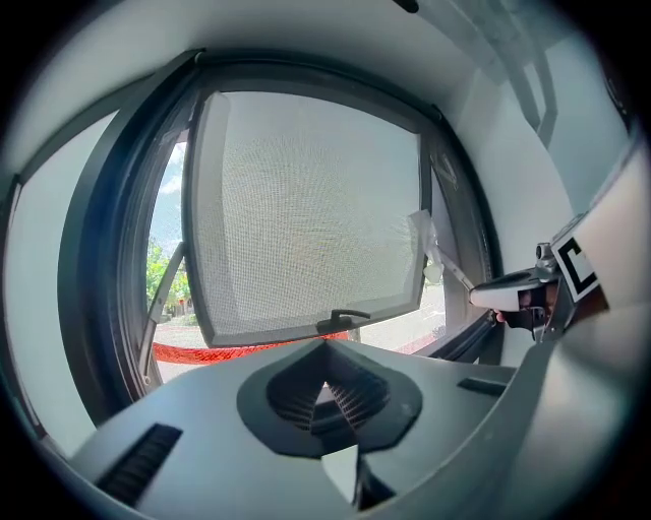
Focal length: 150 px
The surface at (414, 194) vs the surface at (337, 219), which is nearer the lens? -> The surface at (337, 219)
What's the difference between how far the handle at (343, 320) is and how far the surface at (215, 137) is from the camera, in cm? Roughly is fine. Don't use digits. -> Twenty centimetres
distance from the handle at (343, 320) to the surface at (255, 131), in cm? Roughly is fine. Don't use digits. -> Sixty-three centimetres
Is the surface at (442, 210) less than 25 centimetres away from where the picture was taken? Reply YES or NO. -> NO
Depth to the surface at (445, 264), please. (Unit: cm) Roughly is fine. Don't use digits. -> Forty-eight centimetres
Which one is closer to the lens, the surface at (386, 123) or the surface at (255, 131), in this image? -> The surface at (255, 131)
Between the surface at (442, 210) and the surface at (386, 123), how far is it, in cm? Roughly is fine. Don't use digits. -> Forty centimetres
